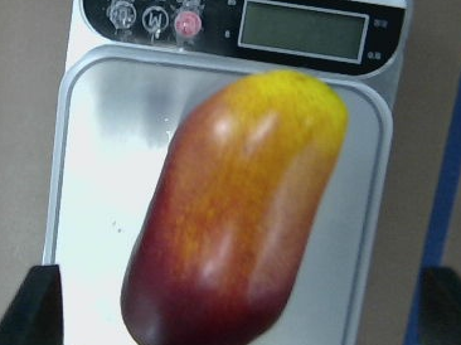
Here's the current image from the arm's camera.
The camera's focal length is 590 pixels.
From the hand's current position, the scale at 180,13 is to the left.
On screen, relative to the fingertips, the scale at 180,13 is higher.
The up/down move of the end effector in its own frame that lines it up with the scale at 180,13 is 5.0cm up.
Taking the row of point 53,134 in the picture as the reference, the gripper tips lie below it.
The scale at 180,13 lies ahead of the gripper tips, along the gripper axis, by 12.3cm.
